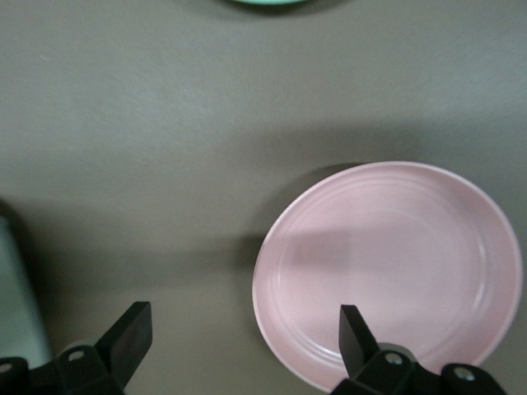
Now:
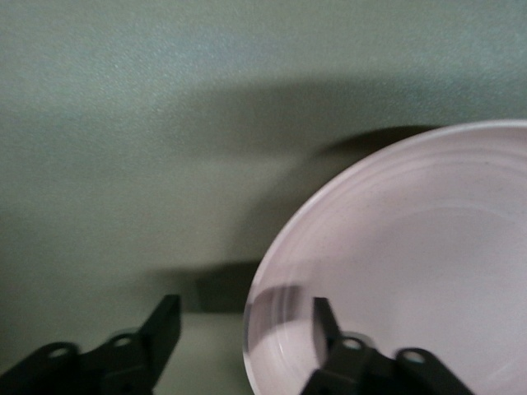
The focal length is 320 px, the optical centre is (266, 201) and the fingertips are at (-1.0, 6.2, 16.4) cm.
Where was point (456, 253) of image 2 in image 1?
[383, 240]
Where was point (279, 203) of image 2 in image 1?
[277, 204]
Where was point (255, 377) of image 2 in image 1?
[259, 311]
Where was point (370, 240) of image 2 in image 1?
[330, 231]
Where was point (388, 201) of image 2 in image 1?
[339, 207]
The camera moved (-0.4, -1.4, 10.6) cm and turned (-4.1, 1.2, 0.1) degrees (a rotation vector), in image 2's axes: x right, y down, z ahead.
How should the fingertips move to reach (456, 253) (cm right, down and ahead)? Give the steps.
Match in image 1: (383, 240)
Lens distortion: small
With the camera's turn undone = (383, 240) rotated by (4.1, -1.2, -0.1) degrees = (375, 217)
Shift in x = 375 − 456 = -81 px
Pixels from centre = 375 − 266 = 109 px
Depth = (focal length × move right − pixels from centre × move ahead) ÷ shift = (320 × (-0.4) − 109 × 10.6) ÷ (-81) = (-128 − 1155.4) ÷ (-81) = -1283.4 ÷ (-81) = 15.8 cm
Right of the camera ≈ 9.5 cm
Down from the camera ≈ 2.7 cm
From the fingertips = (right, down, depth) − fingertips = (9.5, 2.7, 15.8) − (-1.0, 6.2, 16.4) = (10.5, -3.5, -0.6) cm
Would closing now pinch that exact spot? no
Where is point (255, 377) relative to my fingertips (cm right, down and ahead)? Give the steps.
Match in image 1: (259, 311)
Lens distortion: small
With the camera's turn undone = (259, 311) rotated by (4.1, -1.2, -0.1) degrees = (253, 286)
Shift in y = 286 − 377 = -91 px
Pixels from centre = 286 − 201 = 85 px
Depth = (focal length × move down − pixels from centre × move ahead) ÷ shift = (320 × (-1.4) − 85 × 10.6) ÷ (-91) = (-448 − 901) ÷ (-91) = -1349 ÷ (-91) = 14.8 cm
Right of the camera = (x − centre x) × depth ÷ focal length = (255 − 266) × 14.8 ÷ 320 = -0.5 cm
Down from the camera = (y − centre y) × depth ÷ focal length = (377 − 201) × 14.8 ÷ 320 = 8.1 cm
From the fingertips = (right, down, depth) − fingertips = (-0.5, 8.1, 14.8) − (-1.0, 6.2, 16.4) = (0.5, 1.9, -1.6) cm
Would closing now pinch that exact spot? no
